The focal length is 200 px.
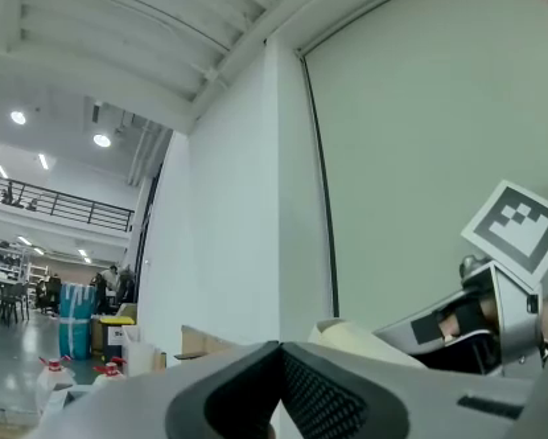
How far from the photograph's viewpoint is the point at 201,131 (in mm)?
1623

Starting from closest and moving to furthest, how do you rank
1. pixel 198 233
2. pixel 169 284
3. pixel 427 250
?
pixel 427 250, pixel 198 233, pixel 169 284

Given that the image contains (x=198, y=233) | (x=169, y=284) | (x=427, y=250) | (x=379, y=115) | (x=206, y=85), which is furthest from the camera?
(x=206, y=85)

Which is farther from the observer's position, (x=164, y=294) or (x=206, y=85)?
(x=206, y=85)

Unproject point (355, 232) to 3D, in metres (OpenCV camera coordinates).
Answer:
(0.264, 0.037, 0.611)

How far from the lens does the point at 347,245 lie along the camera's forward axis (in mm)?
616

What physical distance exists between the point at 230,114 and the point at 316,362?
1407 mm

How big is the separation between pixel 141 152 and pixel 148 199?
4.448ft

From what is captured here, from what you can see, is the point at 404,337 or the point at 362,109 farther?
the point at 362,109

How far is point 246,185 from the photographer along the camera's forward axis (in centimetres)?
77.7

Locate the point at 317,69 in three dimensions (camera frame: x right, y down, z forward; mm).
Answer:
(246, -888, 1034)

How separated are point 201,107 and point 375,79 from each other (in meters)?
1.606

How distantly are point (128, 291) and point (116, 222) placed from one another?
242.7 centimetres

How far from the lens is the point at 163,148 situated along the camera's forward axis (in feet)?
16.531

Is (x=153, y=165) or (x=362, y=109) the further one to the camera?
(x=153, y=165)

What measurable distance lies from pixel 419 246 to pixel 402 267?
0.244ft

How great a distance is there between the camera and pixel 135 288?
12.428ft

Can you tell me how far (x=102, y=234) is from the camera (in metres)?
4.607

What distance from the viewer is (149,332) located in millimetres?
1412

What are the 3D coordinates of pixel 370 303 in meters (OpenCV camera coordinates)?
(0.279, 0.237, 0.504)

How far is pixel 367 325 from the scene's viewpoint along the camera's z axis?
0.486 metres

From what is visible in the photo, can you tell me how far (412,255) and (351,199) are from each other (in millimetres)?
276

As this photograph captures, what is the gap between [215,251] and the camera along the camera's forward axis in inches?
31.61
